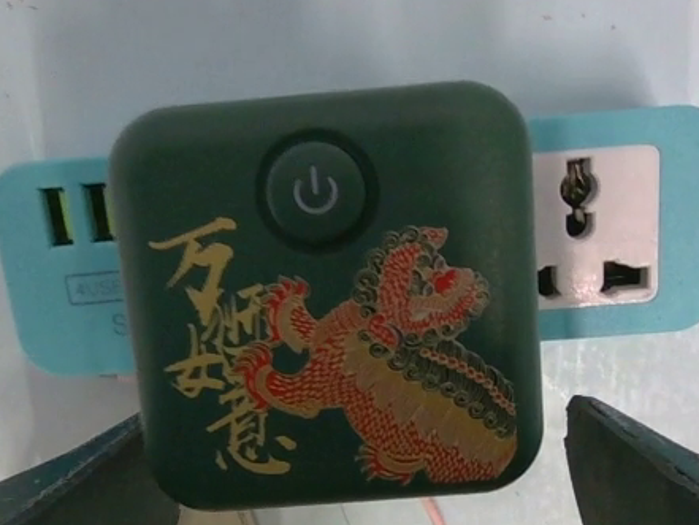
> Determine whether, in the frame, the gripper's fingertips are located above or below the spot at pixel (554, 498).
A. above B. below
A
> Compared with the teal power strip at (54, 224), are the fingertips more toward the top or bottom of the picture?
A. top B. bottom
B
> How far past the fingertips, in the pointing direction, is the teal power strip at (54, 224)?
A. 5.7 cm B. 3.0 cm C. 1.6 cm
B
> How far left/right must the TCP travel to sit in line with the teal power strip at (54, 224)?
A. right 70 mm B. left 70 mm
B
